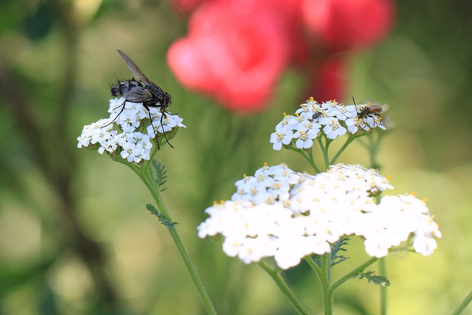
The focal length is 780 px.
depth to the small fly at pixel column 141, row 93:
12.8 cm
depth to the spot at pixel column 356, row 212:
11.1 cm
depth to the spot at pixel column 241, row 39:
18.0 cm
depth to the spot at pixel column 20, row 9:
17.6 cm
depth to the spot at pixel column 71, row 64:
18.1 cm
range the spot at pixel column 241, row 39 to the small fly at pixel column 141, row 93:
5.7 cm
